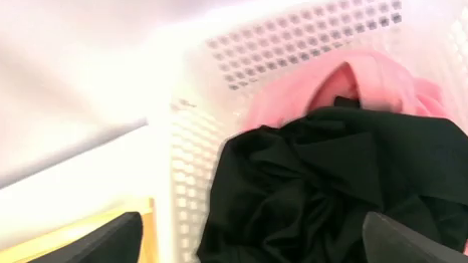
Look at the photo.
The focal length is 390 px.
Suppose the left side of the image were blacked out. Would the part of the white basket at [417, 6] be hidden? No.
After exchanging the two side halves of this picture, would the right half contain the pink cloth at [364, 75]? No.
